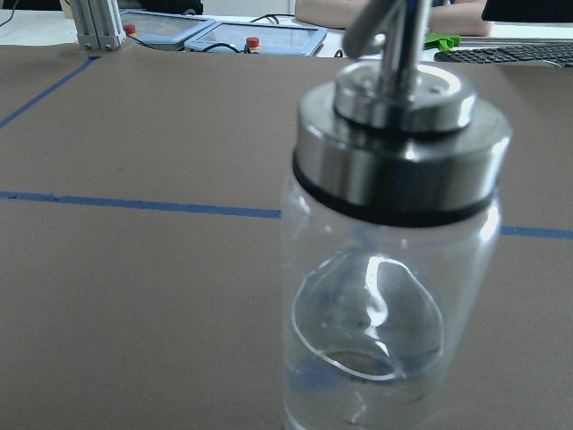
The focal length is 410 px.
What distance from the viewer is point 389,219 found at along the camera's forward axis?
92mm

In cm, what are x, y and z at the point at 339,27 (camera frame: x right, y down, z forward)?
(14.2, -50.6, 112.5)

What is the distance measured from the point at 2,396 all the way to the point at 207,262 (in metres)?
0.135

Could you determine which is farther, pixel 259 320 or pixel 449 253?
pixel 259 320

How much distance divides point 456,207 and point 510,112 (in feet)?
1.571

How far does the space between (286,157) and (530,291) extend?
0.774ft

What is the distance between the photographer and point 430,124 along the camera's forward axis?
0.288 feet

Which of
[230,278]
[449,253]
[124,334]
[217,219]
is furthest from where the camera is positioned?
[217,219]

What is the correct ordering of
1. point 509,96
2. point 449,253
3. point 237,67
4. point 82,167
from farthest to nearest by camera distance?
point 237,67, point 509,96, point 82,167, point 449,253

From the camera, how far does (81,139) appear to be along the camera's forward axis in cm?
43.4

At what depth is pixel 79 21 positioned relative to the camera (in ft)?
2.035

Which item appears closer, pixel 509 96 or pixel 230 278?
pixel 230 278

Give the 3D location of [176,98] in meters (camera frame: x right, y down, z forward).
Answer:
(-0.139, -0.146, 0.521)

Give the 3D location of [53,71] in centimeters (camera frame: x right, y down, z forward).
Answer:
(-33.5, -20.4, 59.0)

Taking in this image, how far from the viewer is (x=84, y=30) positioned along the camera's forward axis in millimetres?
628

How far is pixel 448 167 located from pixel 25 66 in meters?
0.700

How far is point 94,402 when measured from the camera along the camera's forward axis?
0.212 meters

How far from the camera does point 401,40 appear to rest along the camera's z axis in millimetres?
91

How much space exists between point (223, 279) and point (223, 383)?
76 millimetres

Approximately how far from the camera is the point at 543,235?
0.320 metres

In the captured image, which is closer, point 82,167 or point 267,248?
point 267,248

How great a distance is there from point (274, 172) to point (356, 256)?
25.1 centimetres

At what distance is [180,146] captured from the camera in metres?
0.424
